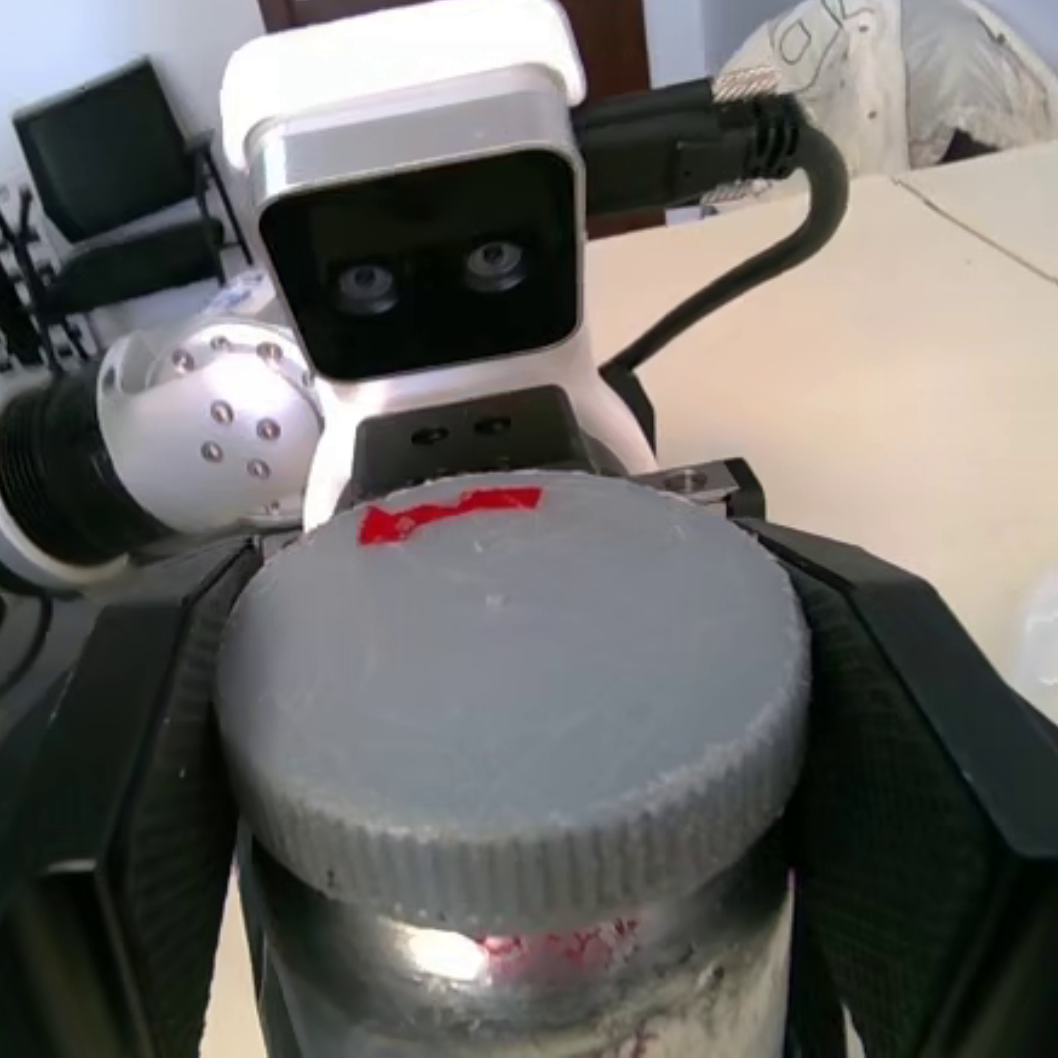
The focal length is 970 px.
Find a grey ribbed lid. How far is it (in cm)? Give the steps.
Pixel: (507, 720)
Edge pixels: (219, 702), (805, 702)
Span in pixels = 805 − 219 = 586 px
Actual span ≈ 4.5 cm
Depth = focal length × actual span / span in pixels = 970 × 4.5 / 586 = 7.4 cm
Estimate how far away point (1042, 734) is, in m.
0.063
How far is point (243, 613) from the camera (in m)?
0.086
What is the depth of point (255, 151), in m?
0.119
